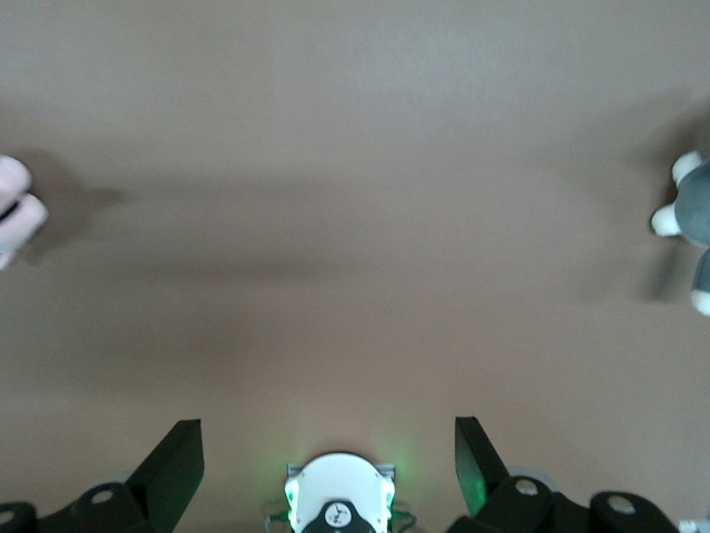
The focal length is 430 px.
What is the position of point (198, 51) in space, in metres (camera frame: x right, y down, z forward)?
(-0.195, -0.264, 0.520)

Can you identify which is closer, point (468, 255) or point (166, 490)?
point (166, 490)

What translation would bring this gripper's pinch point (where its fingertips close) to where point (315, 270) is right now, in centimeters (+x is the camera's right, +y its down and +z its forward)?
(-4.9, -5.7, 45.1)

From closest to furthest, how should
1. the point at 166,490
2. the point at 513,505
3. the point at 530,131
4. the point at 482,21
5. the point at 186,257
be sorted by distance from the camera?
1. the point at 513,505
2. the point at 166,490
3. the point at 482,21
4. the point at 530,131
5. the point at 186,257

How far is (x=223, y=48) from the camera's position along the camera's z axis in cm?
51.9

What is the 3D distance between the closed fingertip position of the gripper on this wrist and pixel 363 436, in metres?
0.59

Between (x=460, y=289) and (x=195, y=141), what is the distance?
1.368 ft

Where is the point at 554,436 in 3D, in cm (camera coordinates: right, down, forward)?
(33.2, 28.5, 72.1)

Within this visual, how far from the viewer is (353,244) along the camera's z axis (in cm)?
60.3

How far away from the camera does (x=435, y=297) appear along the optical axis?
632mm

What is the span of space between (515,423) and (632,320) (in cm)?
24.6

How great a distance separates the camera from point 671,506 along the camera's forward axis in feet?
2.55

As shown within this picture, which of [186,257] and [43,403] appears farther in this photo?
[43,403]

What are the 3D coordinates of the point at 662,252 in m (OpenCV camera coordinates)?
(0.441, -0.023, 0.614)

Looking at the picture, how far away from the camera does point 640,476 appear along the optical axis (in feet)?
2.47

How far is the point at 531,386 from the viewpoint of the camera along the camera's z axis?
68.7 centimetres

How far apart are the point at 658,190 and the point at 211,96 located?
0.61 m

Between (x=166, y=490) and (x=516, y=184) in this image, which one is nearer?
(x=166, y=490)

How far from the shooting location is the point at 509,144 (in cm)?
56.1

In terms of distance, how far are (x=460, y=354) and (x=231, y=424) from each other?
0.39 m

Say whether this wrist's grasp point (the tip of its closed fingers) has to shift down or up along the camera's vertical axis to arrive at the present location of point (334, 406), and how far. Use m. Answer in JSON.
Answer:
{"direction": "down", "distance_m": 0.164}

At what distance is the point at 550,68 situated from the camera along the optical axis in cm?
53.1

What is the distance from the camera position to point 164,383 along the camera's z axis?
2.210 feet

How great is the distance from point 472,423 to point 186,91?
54.2 cm

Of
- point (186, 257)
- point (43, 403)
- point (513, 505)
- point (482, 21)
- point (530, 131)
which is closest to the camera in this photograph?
point (513, 505)

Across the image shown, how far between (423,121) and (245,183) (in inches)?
9.71

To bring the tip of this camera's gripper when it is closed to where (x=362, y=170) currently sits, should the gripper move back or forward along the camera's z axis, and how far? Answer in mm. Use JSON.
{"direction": "forward", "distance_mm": 406}
